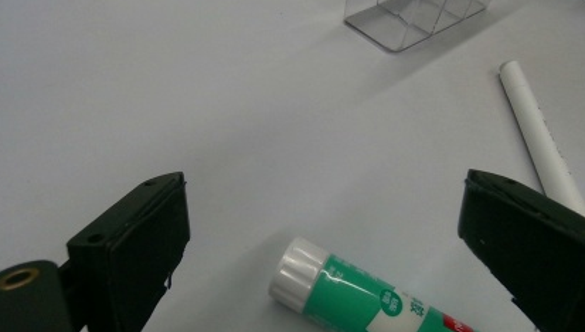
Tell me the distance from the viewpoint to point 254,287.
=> Around 5.2 in.
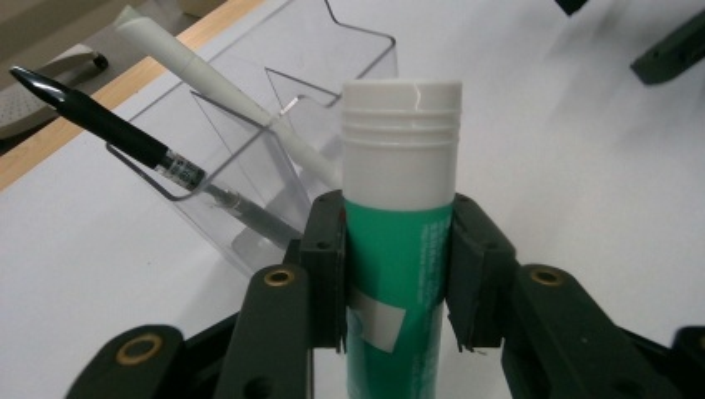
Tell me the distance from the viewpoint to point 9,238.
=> Around 10.7 in.
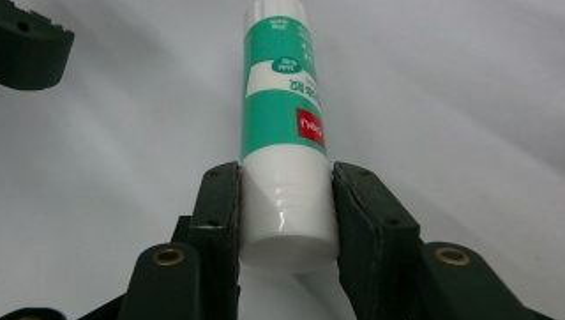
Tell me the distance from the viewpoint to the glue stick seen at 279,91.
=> Around 4.0 in.
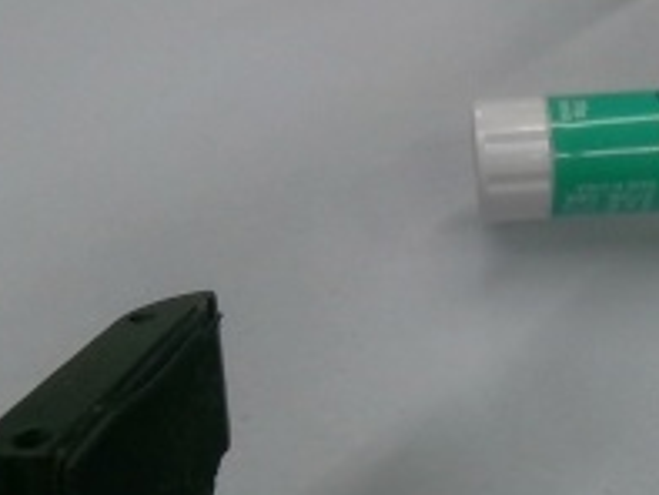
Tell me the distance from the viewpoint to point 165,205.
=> Around 7.2 in.
